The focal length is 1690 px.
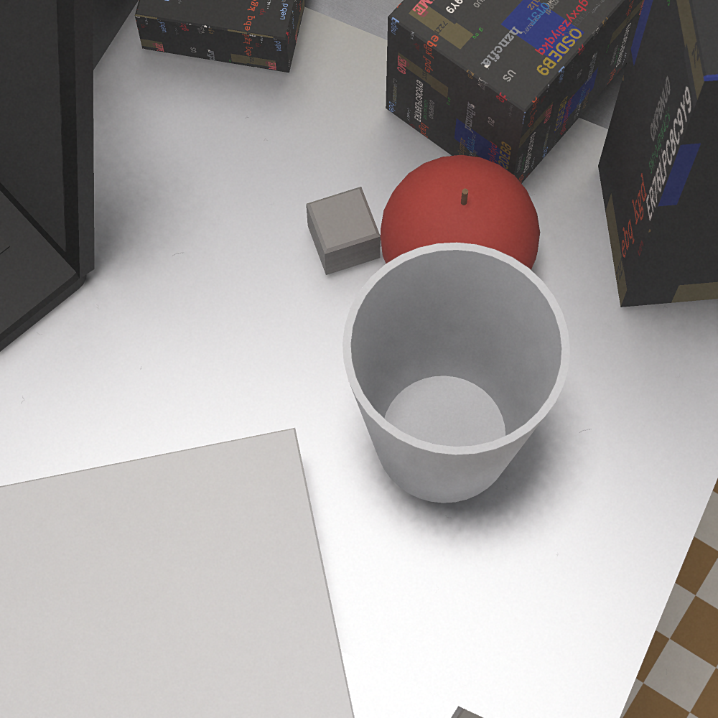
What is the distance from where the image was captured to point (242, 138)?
30.11 inches

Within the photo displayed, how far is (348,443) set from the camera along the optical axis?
71.4cm

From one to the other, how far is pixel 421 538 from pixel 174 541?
0.350ft

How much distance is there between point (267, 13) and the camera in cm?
75.4

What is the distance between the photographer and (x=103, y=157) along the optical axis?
2.499 ft

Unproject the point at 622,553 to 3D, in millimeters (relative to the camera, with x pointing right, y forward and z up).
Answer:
(109, 696, -80)

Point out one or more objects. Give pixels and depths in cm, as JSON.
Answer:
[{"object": "cube", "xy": [343, 230], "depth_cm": 72.1}]

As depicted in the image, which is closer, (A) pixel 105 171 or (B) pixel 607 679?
(B) pixel 607 679

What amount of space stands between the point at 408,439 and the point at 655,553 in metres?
0.149

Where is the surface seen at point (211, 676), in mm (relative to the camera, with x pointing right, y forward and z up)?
(-56, 637, -120)

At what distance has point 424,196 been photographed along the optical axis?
2.261ft

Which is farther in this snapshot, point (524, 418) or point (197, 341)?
point (197, 341)

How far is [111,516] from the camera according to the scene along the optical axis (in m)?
0.659

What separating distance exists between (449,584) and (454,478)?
2.51 inches

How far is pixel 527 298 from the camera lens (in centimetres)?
63.5

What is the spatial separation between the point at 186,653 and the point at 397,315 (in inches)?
6.01

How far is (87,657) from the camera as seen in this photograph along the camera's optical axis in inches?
25.17

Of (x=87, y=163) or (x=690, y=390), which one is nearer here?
(x=87, y=163)
